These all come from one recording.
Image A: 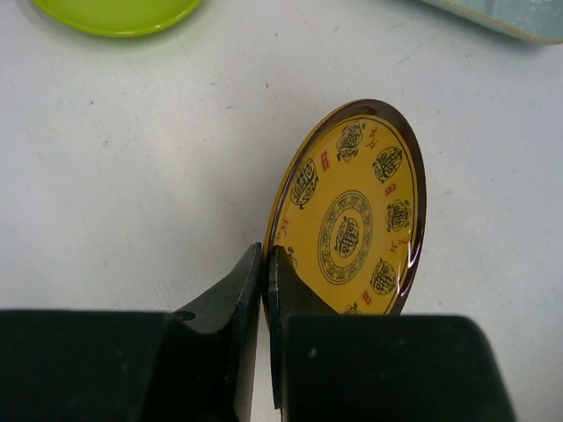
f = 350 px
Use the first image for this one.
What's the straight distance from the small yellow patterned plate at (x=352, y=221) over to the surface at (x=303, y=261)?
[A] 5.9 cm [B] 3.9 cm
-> [B] 3.9 cm
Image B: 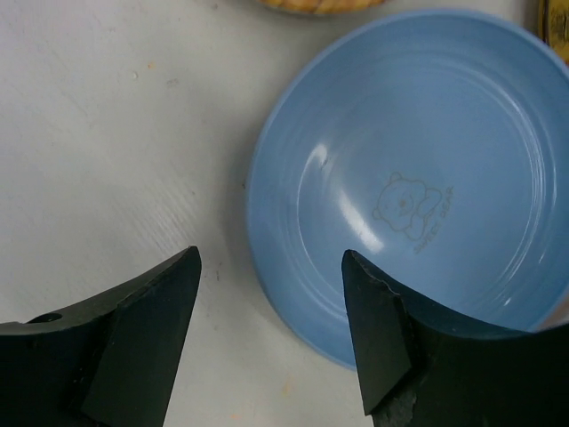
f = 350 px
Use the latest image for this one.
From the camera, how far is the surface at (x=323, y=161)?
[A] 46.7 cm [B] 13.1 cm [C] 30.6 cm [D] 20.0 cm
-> [D] 20.0 cm
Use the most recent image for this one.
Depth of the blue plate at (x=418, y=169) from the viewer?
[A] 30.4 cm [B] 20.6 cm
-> [B] 20.6 cm
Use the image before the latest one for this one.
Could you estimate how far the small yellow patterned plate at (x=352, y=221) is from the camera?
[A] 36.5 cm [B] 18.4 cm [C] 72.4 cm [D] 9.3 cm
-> [B] 18.4 cm
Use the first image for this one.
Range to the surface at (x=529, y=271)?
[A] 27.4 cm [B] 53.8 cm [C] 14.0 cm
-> [A] 27.4 cm
